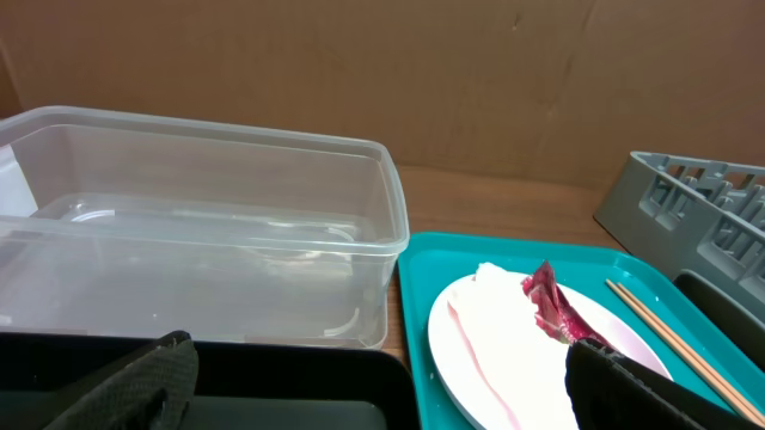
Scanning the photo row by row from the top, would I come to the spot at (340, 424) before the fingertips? no
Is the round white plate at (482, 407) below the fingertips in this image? yes
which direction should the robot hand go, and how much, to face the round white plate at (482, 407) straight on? 6.7 cm right, 16.0 cm down
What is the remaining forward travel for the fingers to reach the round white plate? 10.8 cm
